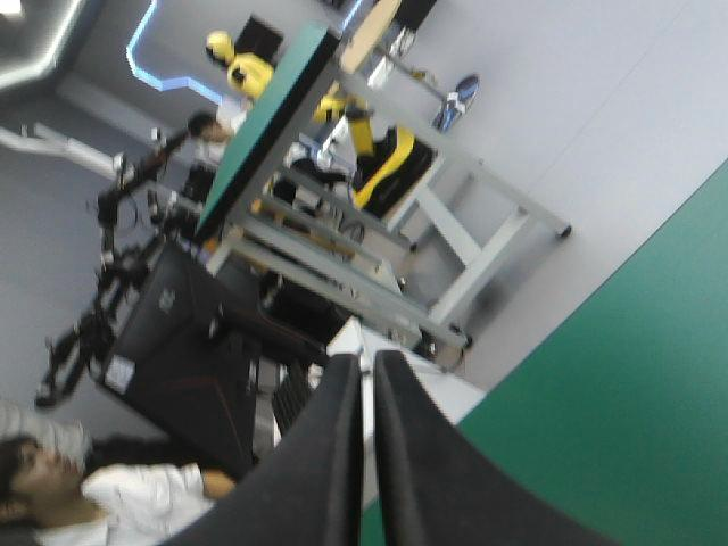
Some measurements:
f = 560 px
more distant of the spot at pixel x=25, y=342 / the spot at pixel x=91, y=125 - the spot at pixel x=91, y=125
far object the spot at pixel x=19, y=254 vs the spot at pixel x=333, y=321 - the spot at pixel x=19, y=254
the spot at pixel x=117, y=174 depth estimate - 1.82m
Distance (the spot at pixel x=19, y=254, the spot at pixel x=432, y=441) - 3.87m
